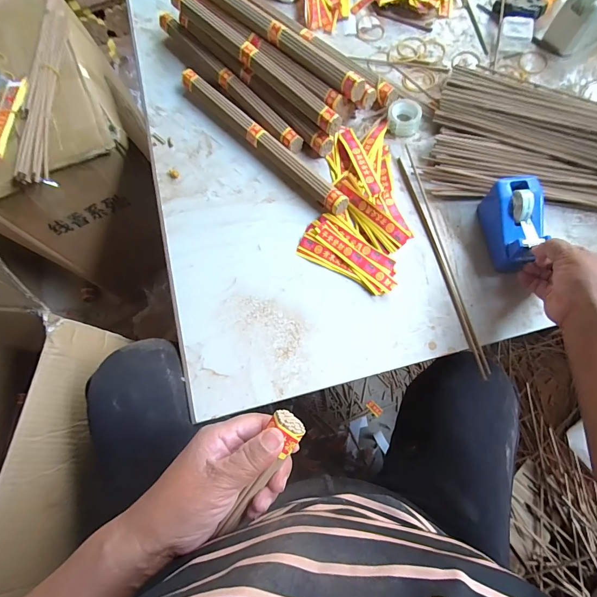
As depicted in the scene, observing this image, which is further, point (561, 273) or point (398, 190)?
point (398, 190)

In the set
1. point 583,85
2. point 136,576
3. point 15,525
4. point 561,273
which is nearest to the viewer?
point 136,576

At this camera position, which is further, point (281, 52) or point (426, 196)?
point (281, 52)

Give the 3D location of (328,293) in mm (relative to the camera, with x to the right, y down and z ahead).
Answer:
(40, -3, 422)

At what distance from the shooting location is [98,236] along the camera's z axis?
73.0 cm

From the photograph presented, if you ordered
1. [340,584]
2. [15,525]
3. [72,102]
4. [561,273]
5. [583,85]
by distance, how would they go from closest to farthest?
[340,584]
[561,273]
[15,525]
[583,85]
[72,102]

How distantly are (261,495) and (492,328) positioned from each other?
31.7cm

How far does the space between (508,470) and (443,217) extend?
33.5cm

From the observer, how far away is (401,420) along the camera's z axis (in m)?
0.476

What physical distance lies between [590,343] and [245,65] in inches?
21.39

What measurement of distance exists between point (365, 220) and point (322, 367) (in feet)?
0.642

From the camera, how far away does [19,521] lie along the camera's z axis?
15.96 inches

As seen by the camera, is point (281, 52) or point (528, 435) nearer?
point (281, 52)

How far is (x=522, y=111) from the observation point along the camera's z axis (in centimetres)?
46.3

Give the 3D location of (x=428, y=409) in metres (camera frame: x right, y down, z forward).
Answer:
(0.179, 0.153, 0.433)

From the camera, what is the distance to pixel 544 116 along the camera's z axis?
45.8 centimetres

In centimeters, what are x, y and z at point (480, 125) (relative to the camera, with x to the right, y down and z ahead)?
(25.1, -23.2, 47.0)

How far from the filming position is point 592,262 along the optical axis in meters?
0.294

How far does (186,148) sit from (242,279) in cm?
22.5

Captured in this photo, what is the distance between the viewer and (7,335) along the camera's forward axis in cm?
70.3

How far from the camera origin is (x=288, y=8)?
61.2cm

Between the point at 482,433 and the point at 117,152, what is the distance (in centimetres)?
71.4

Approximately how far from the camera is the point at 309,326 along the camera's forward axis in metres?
0.410
